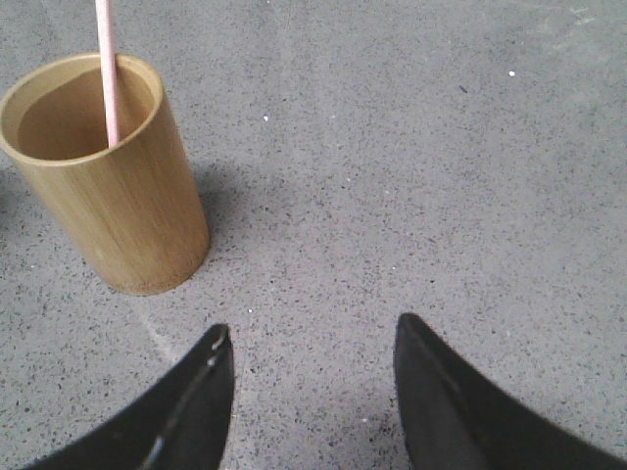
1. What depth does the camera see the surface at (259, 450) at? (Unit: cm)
Around 26.4 cm
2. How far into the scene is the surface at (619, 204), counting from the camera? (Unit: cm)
Around 36.3 cm
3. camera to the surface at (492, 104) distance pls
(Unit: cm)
Around 43.0 cm
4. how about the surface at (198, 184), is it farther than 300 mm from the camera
Yes
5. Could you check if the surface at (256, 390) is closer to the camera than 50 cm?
Yes
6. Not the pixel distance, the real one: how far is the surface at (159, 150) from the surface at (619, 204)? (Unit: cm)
Around 33.0 cm
